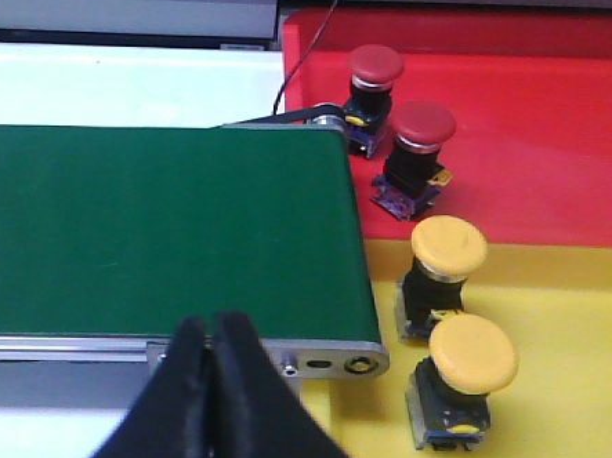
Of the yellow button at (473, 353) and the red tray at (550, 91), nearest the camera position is the yellow button.
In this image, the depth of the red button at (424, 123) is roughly 0.410 metres.
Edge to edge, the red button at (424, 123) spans 0.036 metres.
